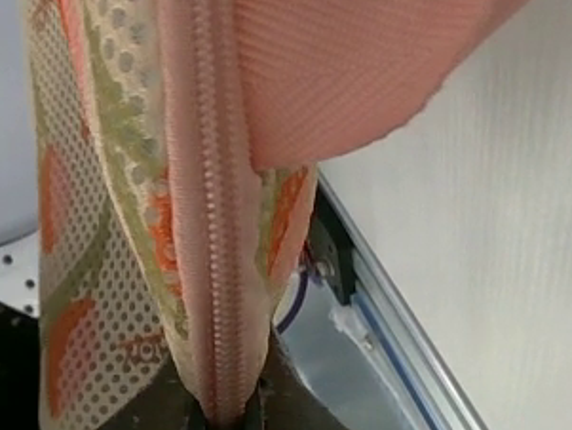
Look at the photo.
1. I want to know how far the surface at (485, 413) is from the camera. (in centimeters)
32.5 centimeters
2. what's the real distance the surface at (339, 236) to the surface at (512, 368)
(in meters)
0.188 meters
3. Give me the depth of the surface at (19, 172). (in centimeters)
81.1 centimeters
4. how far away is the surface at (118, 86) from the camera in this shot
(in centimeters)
8.7 centimeters
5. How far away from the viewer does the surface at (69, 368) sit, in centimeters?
18.0 centimeters
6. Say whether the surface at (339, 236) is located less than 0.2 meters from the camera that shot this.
No
